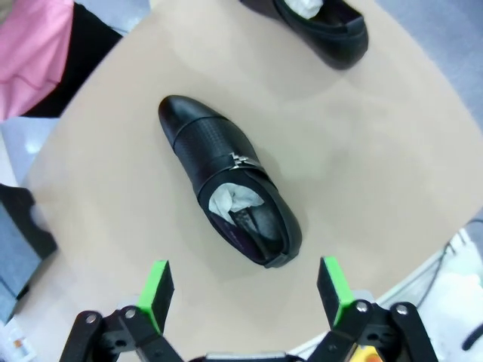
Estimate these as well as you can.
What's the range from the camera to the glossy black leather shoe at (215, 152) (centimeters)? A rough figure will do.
31cm, roughly.
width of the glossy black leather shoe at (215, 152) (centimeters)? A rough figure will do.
I'd say 8cm.
